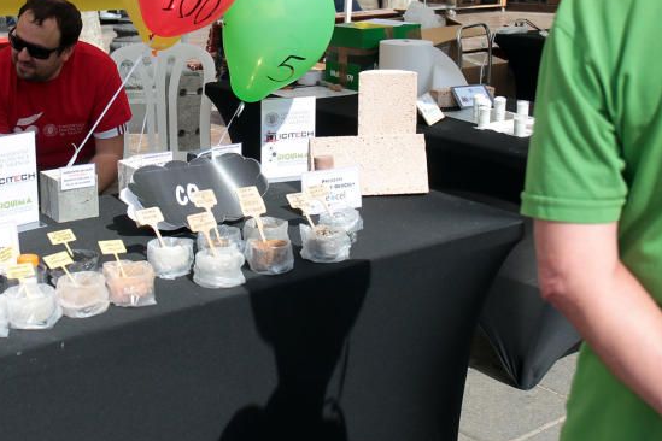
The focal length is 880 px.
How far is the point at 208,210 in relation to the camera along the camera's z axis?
1.88 metres

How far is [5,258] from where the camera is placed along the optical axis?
62.4 inches

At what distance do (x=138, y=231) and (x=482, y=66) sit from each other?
10.7ft

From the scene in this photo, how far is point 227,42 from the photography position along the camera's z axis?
7.96 feet

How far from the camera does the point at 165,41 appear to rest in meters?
2.47

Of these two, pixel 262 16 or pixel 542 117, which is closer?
pixel 542 117

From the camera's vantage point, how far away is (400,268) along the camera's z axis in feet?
6.52

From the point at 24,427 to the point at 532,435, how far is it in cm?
175

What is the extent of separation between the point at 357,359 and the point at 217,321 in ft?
1.45

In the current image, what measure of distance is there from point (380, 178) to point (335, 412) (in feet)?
2.13

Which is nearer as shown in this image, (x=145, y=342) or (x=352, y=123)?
(x=145, y=342)

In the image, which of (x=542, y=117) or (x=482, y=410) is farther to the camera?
(x=482, y=410)

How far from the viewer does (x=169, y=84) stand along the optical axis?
13.5 feet

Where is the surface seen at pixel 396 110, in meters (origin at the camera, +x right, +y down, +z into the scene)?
(0.18, -0.30, 2.42)

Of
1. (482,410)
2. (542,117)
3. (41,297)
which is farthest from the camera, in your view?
(482,410)

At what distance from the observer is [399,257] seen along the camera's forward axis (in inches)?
77.5

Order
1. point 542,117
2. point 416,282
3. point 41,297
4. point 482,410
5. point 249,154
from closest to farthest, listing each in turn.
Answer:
point 542,117 → point 41,297 → point 416,282 → point 482,410 → point 249,154

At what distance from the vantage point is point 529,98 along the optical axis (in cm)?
527

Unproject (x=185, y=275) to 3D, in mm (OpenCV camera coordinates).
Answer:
(-302, 113, 1801)

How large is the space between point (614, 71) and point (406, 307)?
4.06ft

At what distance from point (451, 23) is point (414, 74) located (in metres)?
4.13

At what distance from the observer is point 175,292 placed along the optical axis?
1.71 m

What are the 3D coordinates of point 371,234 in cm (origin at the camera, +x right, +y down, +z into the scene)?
(9, 3, 208)
